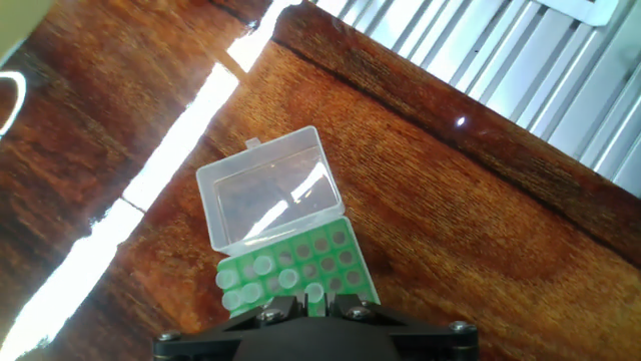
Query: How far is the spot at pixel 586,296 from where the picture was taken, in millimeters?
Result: 487 mm.
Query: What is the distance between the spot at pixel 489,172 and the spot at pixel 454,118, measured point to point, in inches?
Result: 2.9 in.
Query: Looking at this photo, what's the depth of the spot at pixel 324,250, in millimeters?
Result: 400 mm.
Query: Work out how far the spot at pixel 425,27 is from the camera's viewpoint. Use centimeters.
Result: 55.1 cm.
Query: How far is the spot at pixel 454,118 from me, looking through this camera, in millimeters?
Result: 530 mm.
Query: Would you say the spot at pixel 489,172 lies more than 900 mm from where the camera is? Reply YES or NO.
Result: NO.
